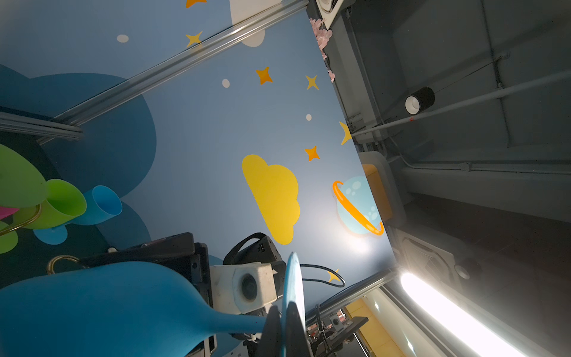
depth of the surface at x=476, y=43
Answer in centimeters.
180.0

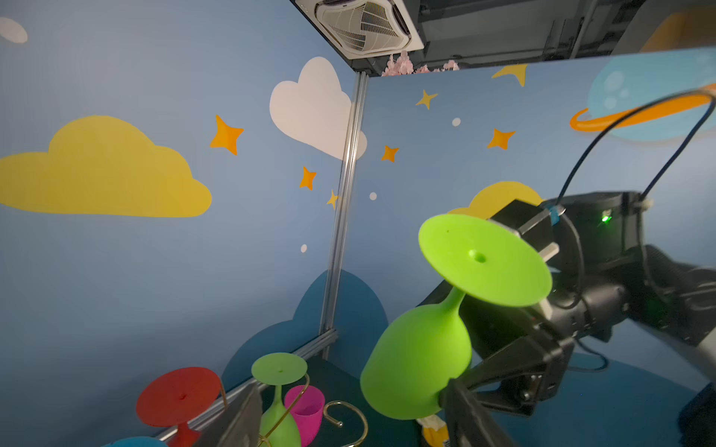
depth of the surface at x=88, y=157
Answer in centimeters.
33.6

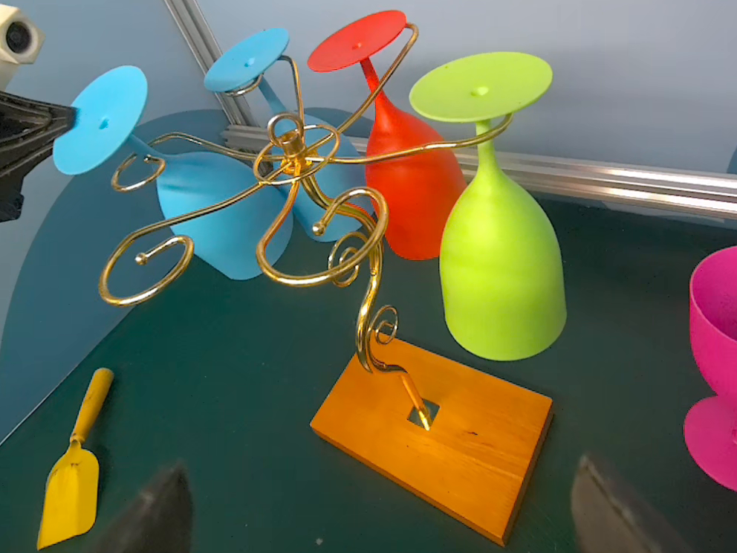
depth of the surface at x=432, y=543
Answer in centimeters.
45.8

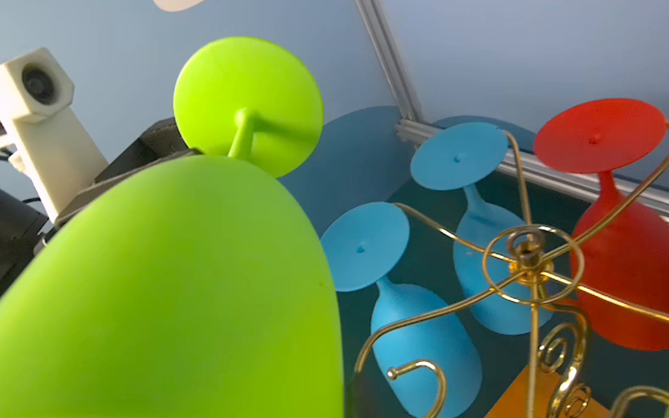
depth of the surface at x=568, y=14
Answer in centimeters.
51.7

